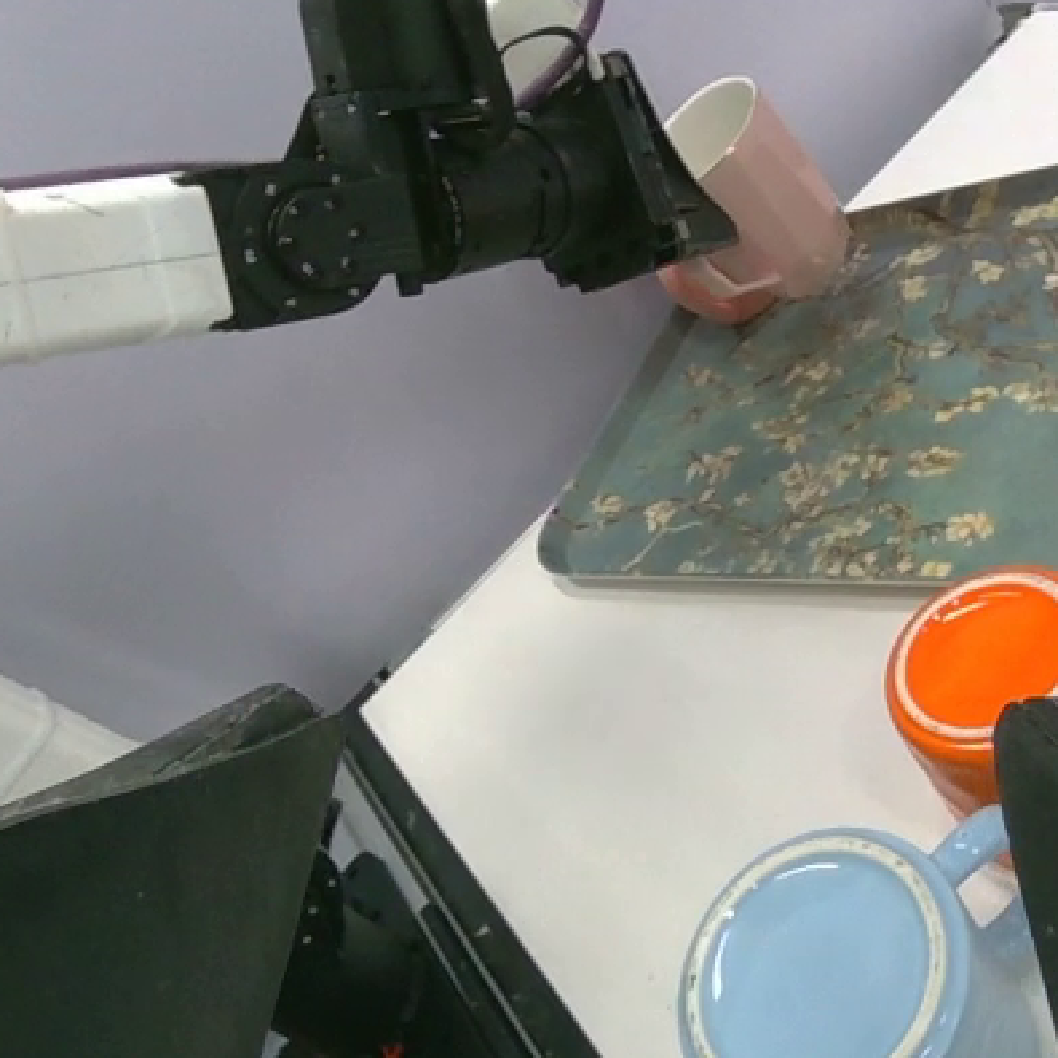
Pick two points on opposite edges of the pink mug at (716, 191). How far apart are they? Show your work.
Actual size ~ 12.4 cm
Endpoints: (667, 120), (790, 298)
Size in the image = sqrt((790 - 667)**2 + (298 - 120)**2) = 216 px
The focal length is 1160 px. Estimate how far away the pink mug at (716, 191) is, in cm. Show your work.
Depth = focal length * actual size / size in the image = 1160 * 12.4 / 216 = 66.6 cm
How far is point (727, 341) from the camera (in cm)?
77.9
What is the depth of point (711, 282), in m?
0.693
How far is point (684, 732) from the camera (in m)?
0.580
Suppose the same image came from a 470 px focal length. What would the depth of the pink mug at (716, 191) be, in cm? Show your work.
Depth = focal length * actual size / size in the image = 470 * 12.4 / 216 = 27.0 cm
